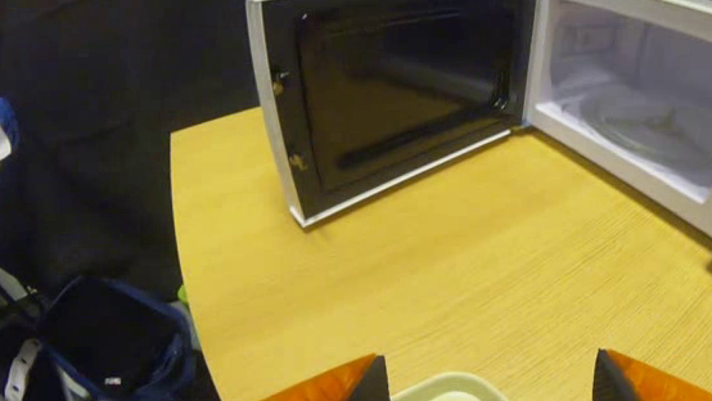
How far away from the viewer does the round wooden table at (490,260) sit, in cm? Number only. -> 34.1
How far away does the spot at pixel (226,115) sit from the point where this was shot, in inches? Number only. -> 47.9
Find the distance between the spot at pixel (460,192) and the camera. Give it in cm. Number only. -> 42.6
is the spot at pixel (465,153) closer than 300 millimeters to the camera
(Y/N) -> N.
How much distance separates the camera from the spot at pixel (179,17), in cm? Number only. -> 103.3
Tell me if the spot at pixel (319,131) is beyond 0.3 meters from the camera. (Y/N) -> Y.
